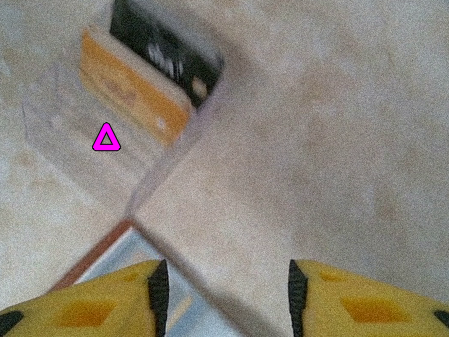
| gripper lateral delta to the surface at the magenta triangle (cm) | left 9.8 |
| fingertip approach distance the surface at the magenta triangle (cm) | 18.0 |
